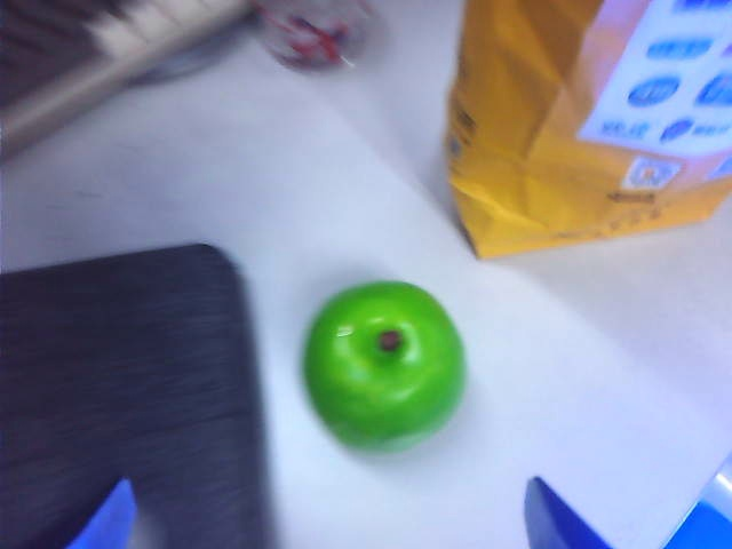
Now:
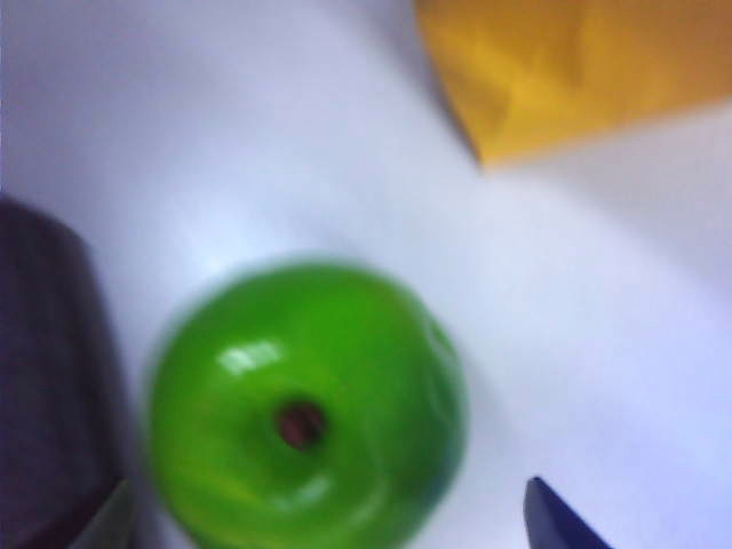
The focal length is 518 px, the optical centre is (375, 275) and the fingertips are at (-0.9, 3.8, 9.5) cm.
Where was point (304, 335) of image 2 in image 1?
[393, 303]
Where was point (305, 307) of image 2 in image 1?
[393, 292]
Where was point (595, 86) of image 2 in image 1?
[534, 216]
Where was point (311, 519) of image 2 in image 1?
[394, 381]
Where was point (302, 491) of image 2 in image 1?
[391, 368]
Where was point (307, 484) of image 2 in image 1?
[393, 365]
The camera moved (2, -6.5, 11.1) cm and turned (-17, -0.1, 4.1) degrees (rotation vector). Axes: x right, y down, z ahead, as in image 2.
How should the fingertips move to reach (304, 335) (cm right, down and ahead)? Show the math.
In image 1: (393, 303)
Lens distortion: small
With the camera's turn undone = (393, 303) rotated by (17, 0.1, -4.1) degrees = (391, 145)
Parallax in y = 145 − 335 = -190 px
Pixels from centre = 145 − 275 = -130 px
Depth = (focal length × move down − pixels from centre × move ahead) ÷ parallax = (518 × (-6.5) − (-130) × 11.1) ÷ (-190) = (-3367 − (-1443)) ÷ (-190) = -1924 ÷ (-190) = 10.1 cm
Right of the camera = (x − centre x) × depth ÷ focal length = (304 − 375) × 10.1 ÷ 518 = -1.4 cm
Down from the camera = (y − centre y) × depth ÷ focal length = (335 − 275) × 10.1 ÷ 518 = 1.2 cm
From the fingertips = (right, down, depth) − fingertips = (-1.4, 1.2, 10.1) − (-0.9, 3.8, 9.5) = (-0.5, -2.6, 0.6) cm
If I closed now, would that point be between the fingertips? no
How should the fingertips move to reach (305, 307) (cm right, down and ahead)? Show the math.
In image 1: (393, 292)
Lens distortion: small
With the camera's turn undone = (393, 292) rotated by (17, 0.1, -4.1) degrees = (390, 134)
Parallax in y = 134 − 307 = -173 px
Pixels from centre = 134 − 275 = -141 px
Depth = (focal length × move down − pixels from centre × move ahead) ÷ parallax = (518 × (-6.5) − (-141) × 11.1) ÷ (-173) = (-3367 − (-1565.1)) ÷ (-173) = -1801.9 ÷ (-173) = 10.4 cm
Right of the camera = (x − centre x) × depth ÷ focal length = (305 − 375) × 10.4 ÷ 518 = -1.4 cm
Down from the camera = (y − centre y) × depth ÷ focal length = (307 − 275) × 10.4 ÷ 518 = 0.6 cm
From the fingertips = (right, down, depth) − fingertips = (-1.4, 0.6, 10.4) − (-0.9, 3.8, 9.5) = (-0.5, -3.2, 0.9) cm
If I closed now, would that point be between the fingertips? no
